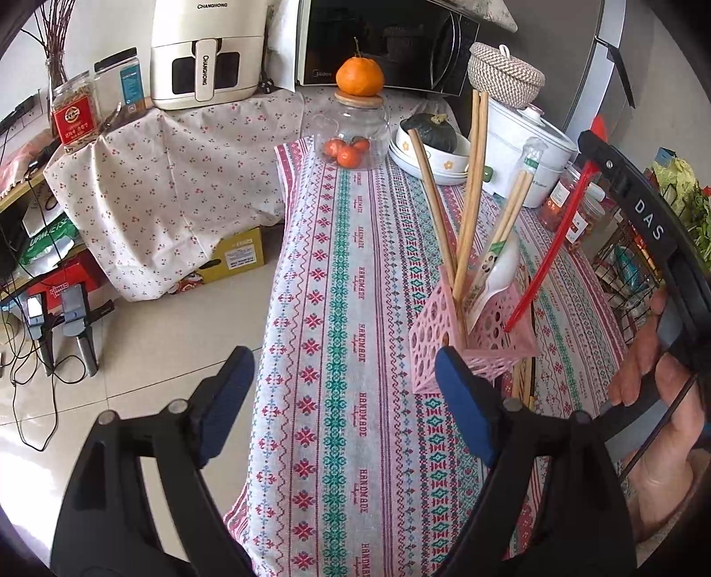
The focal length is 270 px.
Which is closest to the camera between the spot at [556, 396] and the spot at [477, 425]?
the spot at [477, 425]
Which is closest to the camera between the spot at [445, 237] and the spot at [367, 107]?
the spot at [445, 237]
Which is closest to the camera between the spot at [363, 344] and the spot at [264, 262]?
the spot at [363, 344]
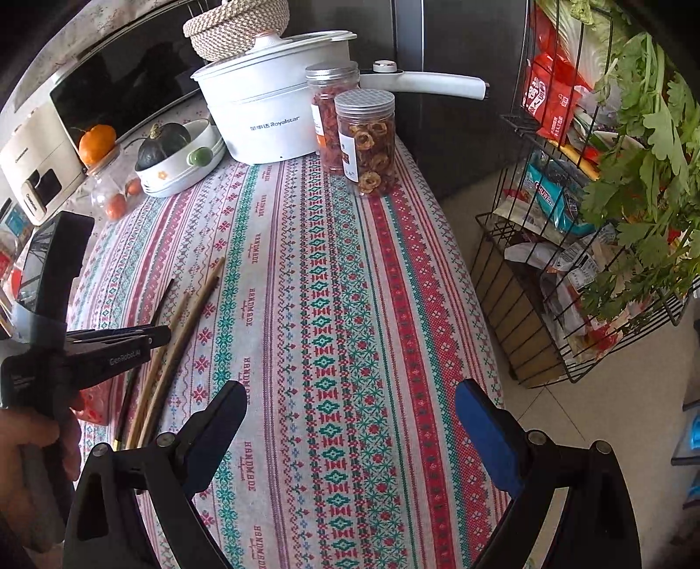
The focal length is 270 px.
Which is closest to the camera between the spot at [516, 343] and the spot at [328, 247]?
the spot at [328, 247]
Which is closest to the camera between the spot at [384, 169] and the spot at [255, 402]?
the spot at [255, 402]
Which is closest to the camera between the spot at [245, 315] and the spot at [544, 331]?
the spot at [245, 315]
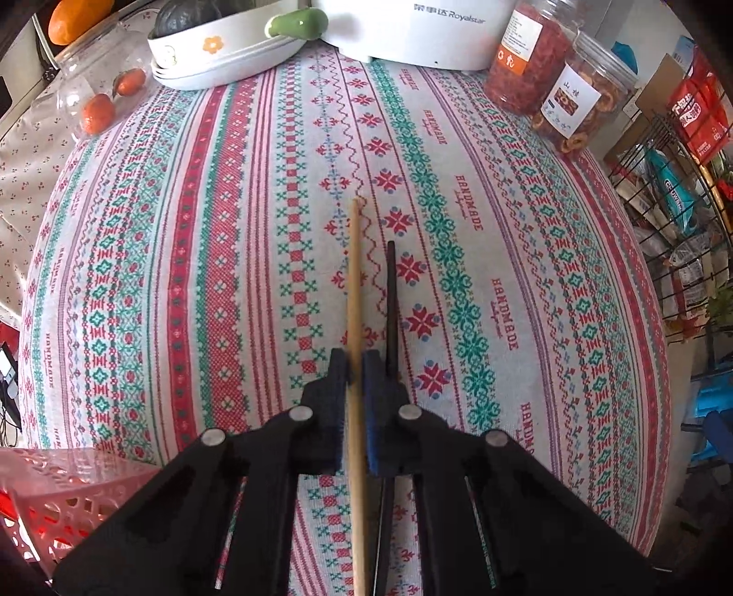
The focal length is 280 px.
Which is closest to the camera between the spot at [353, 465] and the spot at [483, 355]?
the spot at [353, 465]
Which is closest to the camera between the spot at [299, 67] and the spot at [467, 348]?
the spot at [467, 348]
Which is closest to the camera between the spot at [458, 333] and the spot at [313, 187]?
the spot at [458, 333]
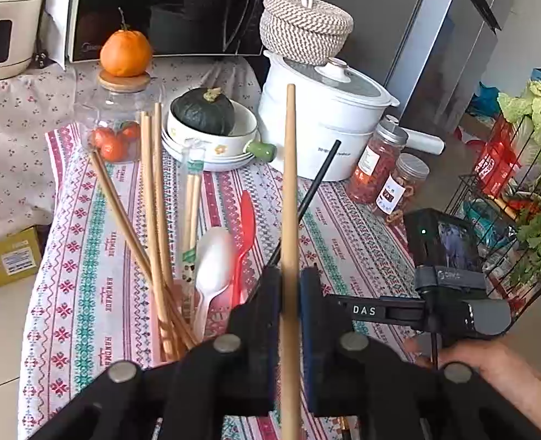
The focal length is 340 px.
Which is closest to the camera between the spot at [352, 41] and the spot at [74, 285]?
the spot at [74, 285]
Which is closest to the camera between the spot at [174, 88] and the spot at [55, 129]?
the spot at [55, 129]
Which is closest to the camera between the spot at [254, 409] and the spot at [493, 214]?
the spot at [254, 409]
